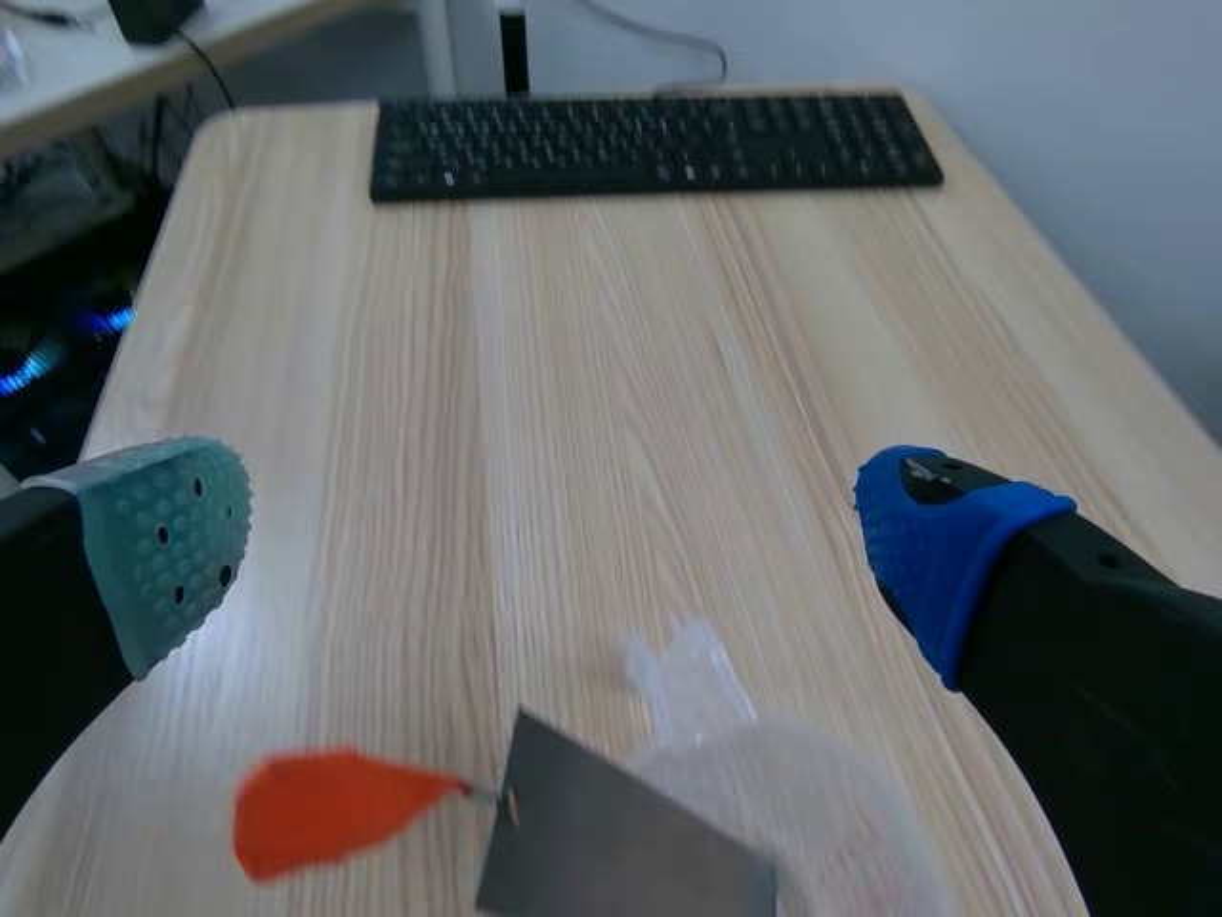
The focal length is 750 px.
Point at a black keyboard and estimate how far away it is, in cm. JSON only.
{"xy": [650, 144], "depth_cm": 56.1}
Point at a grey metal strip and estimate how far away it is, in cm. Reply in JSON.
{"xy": [621, 849], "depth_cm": 27.2}
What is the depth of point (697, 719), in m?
0.30
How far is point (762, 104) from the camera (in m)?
0.60
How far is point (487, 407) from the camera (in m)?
0.41
